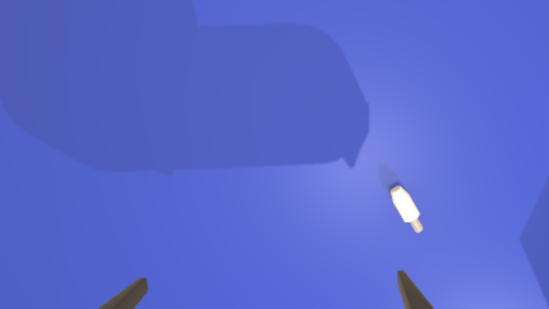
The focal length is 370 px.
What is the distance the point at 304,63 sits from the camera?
8.56 inches

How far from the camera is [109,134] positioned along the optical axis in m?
0.241

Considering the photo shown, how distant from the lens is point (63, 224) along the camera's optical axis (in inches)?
10.13

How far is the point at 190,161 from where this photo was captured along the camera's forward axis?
0.783 feet

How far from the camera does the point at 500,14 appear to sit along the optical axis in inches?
7.78

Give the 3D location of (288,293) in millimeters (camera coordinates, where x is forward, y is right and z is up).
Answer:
(251, 10, -95)

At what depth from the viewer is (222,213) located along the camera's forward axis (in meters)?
0.244

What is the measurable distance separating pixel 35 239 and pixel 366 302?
218 mm

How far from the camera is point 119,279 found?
10.32 inches

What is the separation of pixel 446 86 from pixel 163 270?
0.705 feet

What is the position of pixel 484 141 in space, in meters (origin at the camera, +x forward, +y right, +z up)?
(0.213, 0.130, 0.008)

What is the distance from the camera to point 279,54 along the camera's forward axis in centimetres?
21.8
